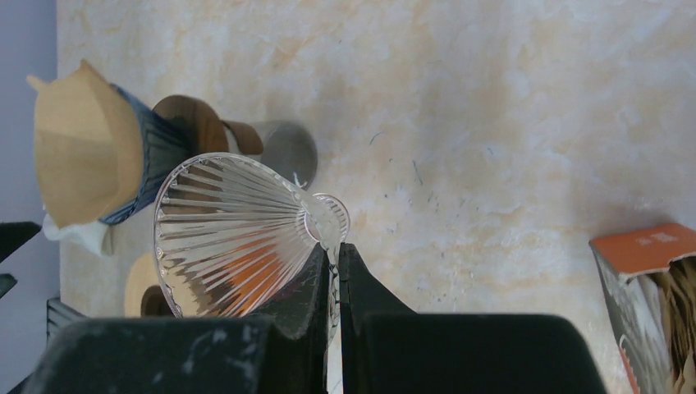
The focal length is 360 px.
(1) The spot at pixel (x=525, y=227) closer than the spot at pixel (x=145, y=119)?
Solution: No
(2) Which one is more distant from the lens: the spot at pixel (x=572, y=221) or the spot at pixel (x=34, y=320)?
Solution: The spot at pixel (x=34, y=320)
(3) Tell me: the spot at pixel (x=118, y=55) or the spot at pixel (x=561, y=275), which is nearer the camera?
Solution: The spot at pixel (x=561, y=275)
